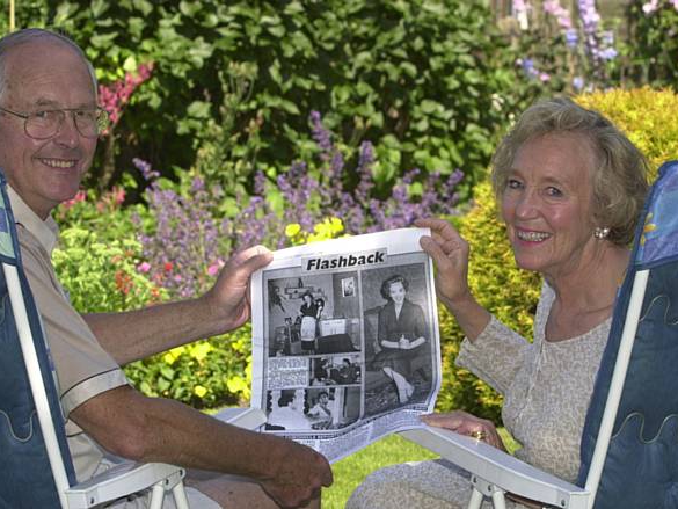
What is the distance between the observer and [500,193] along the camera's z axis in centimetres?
291

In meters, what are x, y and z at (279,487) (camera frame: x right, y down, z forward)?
(-0.11, 0.45, 2.51)

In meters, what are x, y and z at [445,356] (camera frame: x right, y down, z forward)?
(0.43, 0.41, 5.25)

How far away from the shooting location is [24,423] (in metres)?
2.14

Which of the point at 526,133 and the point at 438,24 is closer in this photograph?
the point at 526,133

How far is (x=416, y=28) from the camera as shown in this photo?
7.44 metres

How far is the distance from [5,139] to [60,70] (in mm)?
179

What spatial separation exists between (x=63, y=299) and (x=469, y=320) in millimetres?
1003

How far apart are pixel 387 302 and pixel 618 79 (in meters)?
6.32

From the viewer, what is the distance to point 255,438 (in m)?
2.44

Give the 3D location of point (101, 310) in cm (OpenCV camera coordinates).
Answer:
(-95, 22, 523)

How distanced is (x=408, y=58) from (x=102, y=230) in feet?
7.26

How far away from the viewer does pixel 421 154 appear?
736 centimetres

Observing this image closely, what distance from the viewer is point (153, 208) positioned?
6.34m

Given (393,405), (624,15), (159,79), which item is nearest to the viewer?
(393,405)

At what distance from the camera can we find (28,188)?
2620mm

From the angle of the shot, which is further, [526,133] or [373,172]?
[373,172]

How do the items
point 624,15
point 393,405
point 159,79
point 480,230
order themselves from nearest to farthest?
point 393,405, point 480,230, point 159,79, point 624,15

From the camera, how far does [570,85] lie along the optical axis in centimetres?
826

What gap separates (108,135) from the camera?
6.93 meters

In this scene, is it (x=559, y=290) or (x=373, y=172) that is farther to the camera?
(x=373, y=172)

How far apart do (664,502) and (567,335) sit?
1.73 feet

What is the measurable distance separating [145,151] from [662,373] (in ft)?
18.0
